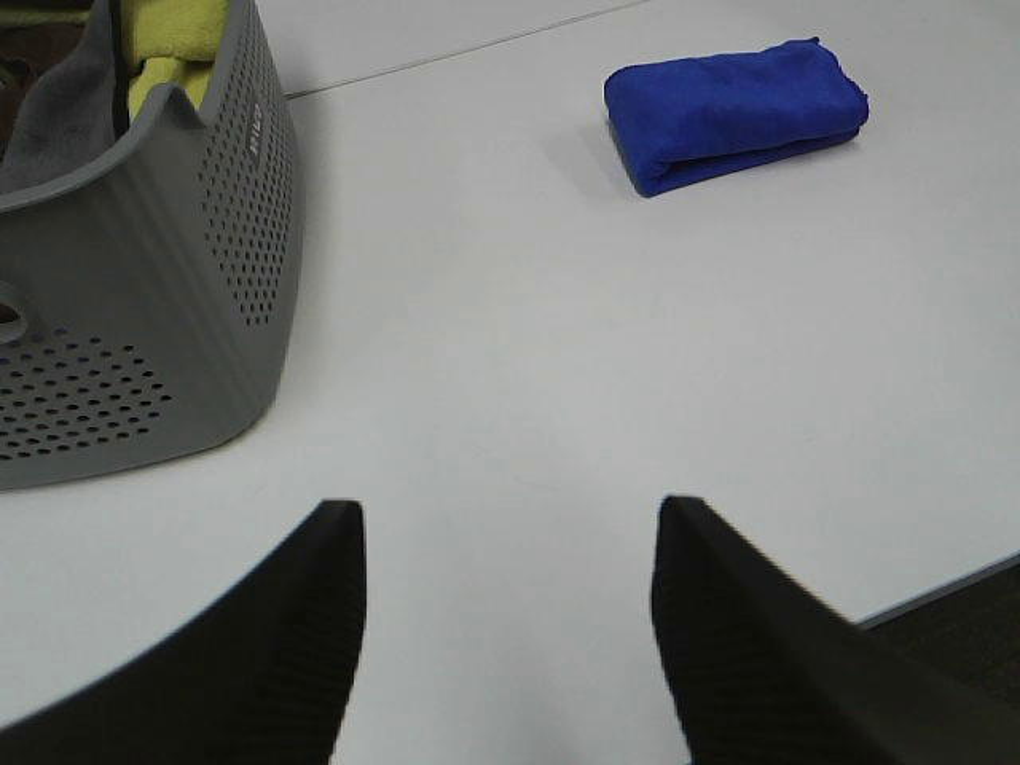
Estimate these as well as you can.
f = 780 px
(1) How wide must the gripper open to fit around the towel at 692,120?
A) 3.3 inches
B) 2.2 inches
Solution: A) 3.3 inches
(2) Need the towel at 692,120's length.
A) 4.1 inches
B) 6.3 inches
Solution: B) 6.3 inches
